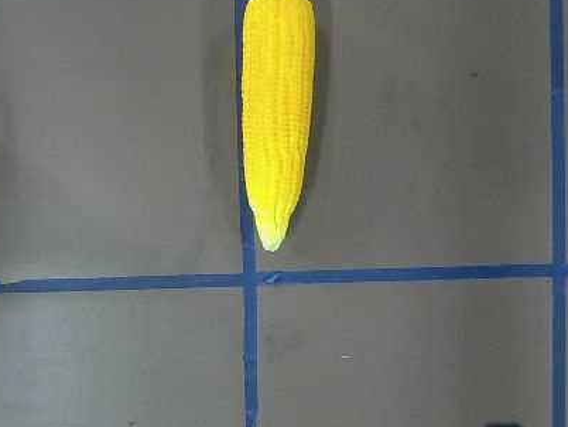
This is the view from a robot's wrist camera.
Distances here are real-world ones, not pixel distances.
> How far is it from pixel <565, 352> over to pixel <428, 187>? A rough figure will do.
About 17 cm apart.
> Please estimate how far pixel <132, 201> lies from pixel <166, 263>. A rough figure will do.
Looks like 5 cm.
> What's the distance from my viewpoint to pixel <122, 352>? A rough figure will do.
Maybe 50 cm.
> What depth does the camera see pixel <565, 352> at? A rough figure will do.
I'd estimate 52 cm.
